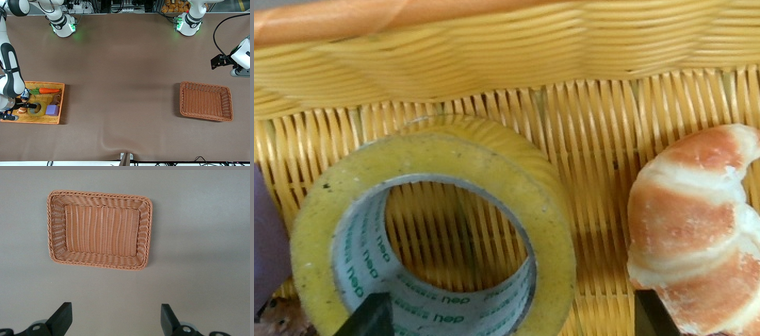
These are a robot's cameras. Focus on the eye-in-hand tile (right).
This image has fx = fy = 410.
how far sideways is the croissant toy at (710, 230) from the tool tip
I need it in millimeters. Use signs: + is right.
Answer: 76
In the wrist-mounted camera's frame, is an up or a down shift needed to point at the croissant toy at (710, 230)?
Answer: up
